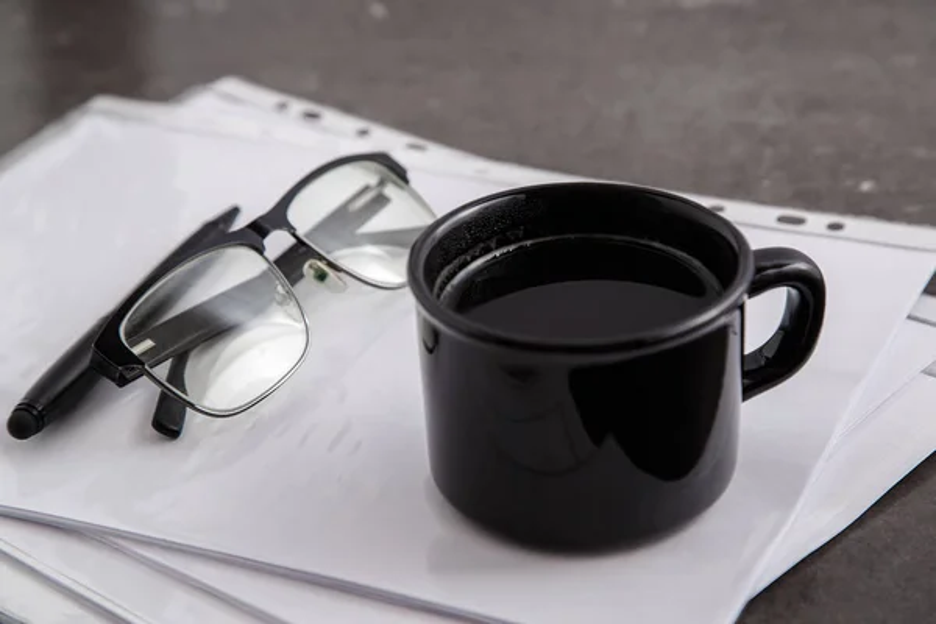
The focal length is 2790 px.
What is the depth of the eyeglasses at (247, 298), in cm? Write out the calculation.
Opposite edges: (115, 385), (406, 173)
True size parallel to the image plane ≈ 10.4 cm
Size in the image = √((406 − 115)² + (385 − 173)²) = 360 px
Distance from the camera = focal length × true size / size in the image = 2790 × 10.4 / 360 = 80.6 cm
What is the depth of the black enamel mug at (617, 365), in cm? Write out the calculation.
Opposite edges: (416, 318), (824, 318)
True size parallel to the image plane ≈ 10.4 cm
Size in the image = 824 − 416 = 408 px
Distance from the camera = focal length × true size / size in the image = 2790 × 10.4 / 408 = 71.1 cm
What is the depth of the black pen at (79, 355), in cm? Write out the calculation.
Opposite edges: (11, 436), (239, 208)
True size parallel to the image plane ≈ 9.0 cm
Size in the image = √((239 − 11)² + (436 − 208)²) = 322 px
Distance from the camera = focal length × true size / size in the image = 2790 × 9.0 / 322 = 78.0 cm
